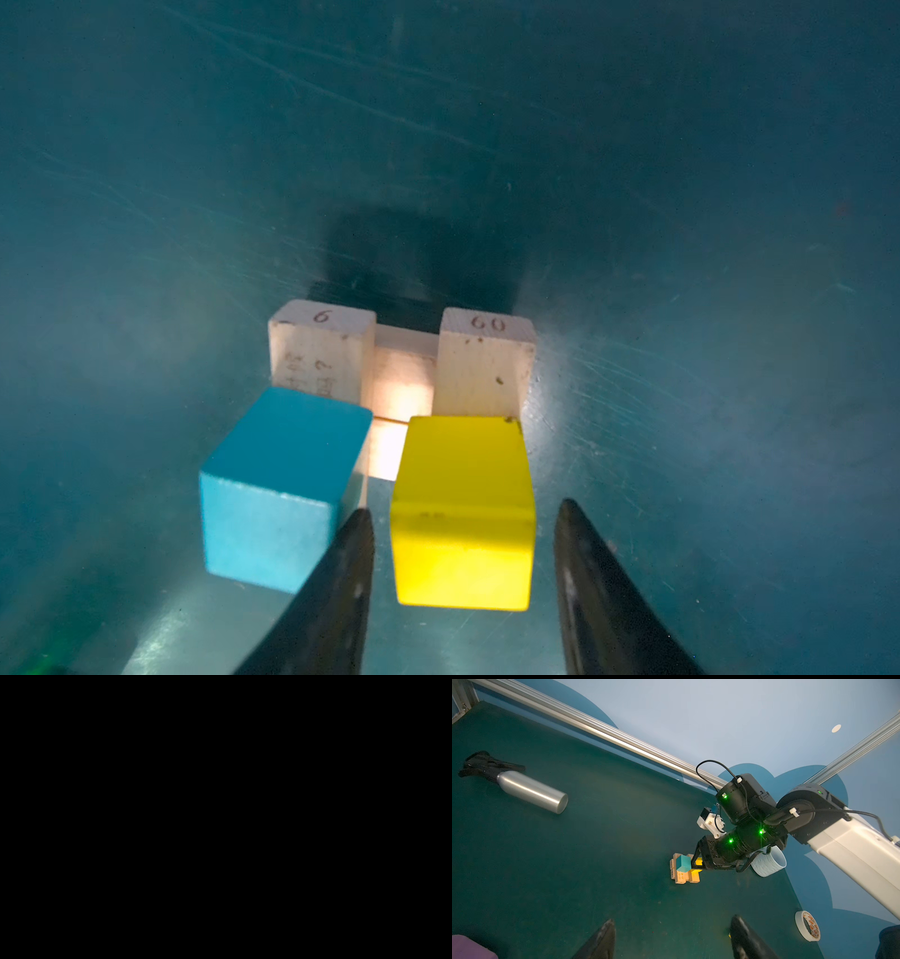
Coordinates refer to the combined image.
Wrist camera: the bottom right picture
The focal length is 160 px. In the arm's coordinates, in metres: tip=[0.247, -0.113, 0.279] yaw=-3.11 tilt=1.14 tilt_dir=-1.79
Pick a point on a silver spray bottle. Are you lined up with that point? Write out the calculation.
Silver spray bottle: at (532, 792)
Where the gripper would land if lowered straight down: (602, 944)
Gap right in the picture ≈ -0.192 m
Gap up in the picture ≈ 0.232 m
Picture right, in the arm's axes = (cos(yaw), sin(yaw)) = (cos(-3.11), sin(-3.11)) = (-1.000, -0.032)
Picture up, in the arm's axes = (-sin(yaw), cos(yaw)) = (0.032, -1.000)
Move = gap right * picture right + gap up * picture up = -0.192 * (-1.000, -0.032) + 0.232 * (0.032, -1.000) = (0.199, -0.226) m
Goal = tip + move = (0.247, -0.113) + (0.199, -0.226) = (0.446, -0.339) m
Distance to move = sqrt(0.199^2 + (-0.226)^2) = 0.301 m
Lined up (within 0.02 m)? 0.301 >= 0.02, so no
